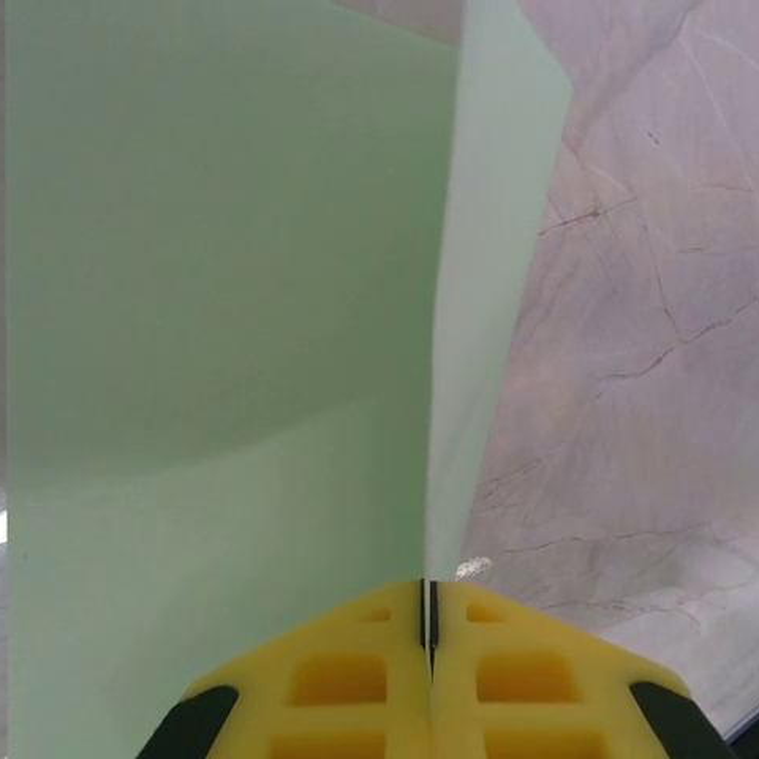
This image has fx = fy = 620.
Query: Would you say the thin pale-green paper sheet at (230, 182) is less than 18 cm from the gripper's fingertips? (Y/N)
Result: Y
